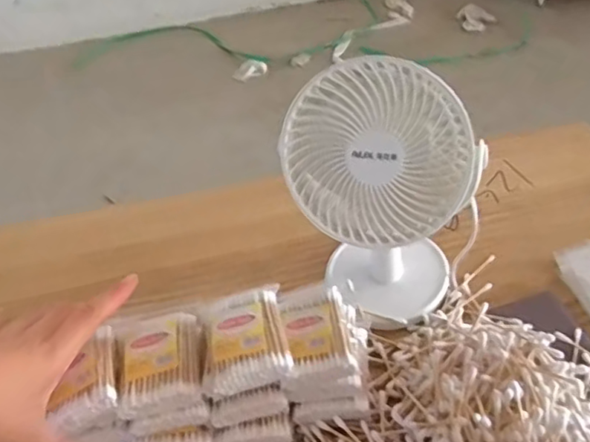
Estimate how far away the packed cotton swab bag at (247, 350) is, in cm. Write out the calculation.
Endpoints: (228, 296), (251, 390)
Actual size ~ 7.1 cm
Size in the image = sqrt((251 - 228)**2 + (390 - 296)**2) = 97 px
Focal length ~ 590 px
Depth = focal length * actual size / size in the image = 590 * 7.1 / 97 = 43.2 cm
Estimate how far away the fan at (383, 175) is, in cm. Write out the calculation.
Endpoints: (383, 54), (383, 329)
Actual size ~ 22.1 cm
Size in the image = 329 - 54 = 275 px
Depth = focal length * actual size / size in the image = 590 * 22.1 / 275 = 47.4 cm
